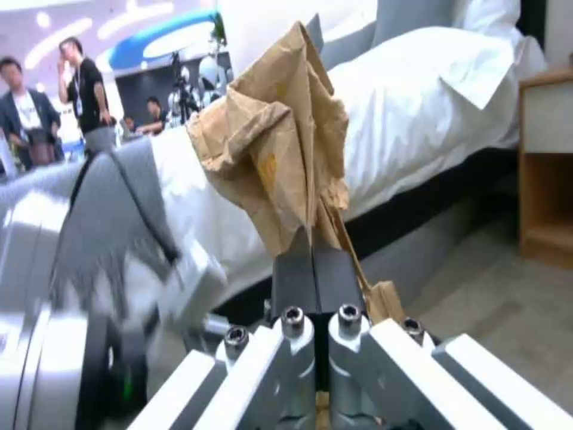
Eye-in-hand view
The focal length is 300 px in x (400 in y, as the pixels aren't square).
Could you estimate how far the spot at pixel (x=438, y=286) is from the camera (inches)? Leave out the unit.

38.0

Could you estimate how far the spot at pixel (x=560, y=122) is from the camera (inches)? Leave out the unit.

31.1

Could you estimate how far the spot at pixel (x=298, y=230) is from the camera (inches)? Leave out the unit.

5.3

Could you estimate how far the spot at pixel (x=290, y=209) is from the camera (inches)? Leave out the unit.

5.2

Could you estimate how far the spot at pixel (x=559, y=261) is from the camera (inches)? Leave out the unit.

34.9

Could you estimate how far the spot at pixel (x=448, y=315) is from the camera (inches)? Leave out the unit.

33.2

